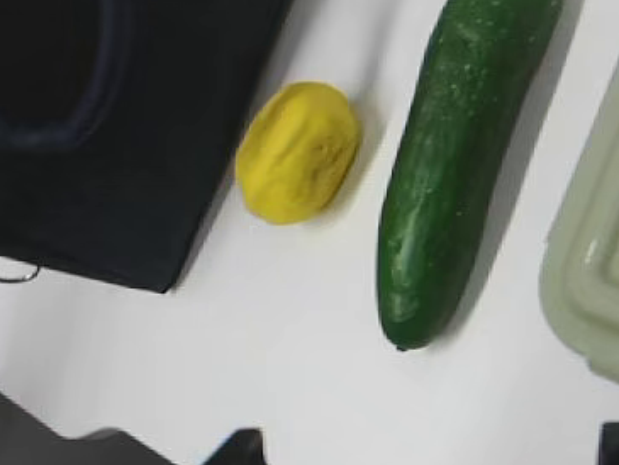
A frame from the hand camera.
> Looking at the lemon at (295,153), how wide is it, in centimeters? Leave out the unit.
5.0
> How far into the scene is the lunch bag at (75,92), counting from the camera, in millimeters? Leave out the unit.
336
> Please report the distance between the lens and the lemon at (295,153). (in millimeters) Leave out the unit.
374
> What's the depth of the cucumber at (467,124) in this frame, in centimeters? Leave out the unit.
32.5
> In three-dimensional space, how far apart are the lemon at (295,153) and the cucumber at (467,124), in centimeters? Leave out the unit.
9.0
